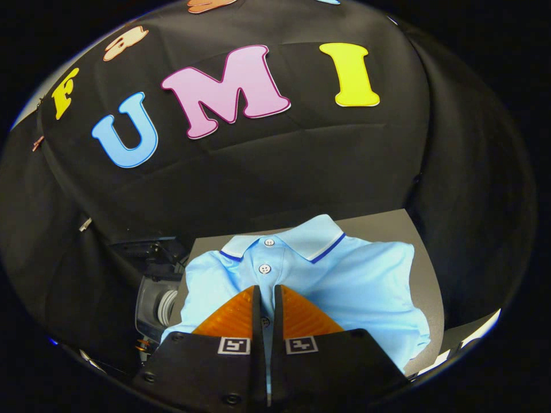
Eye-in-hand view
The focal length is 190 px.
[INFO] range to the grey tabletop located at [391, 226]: 0.254 m
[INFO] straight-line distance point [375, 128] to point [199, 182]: 0.698 m
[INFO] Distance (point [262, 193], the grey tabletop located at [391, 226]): 0.547 m
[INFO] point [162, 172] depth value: 0.649 m
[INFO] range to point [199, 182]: 0.695 m
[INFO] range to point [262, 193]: 0.739 m
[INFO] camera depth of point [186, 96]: 0.463 m
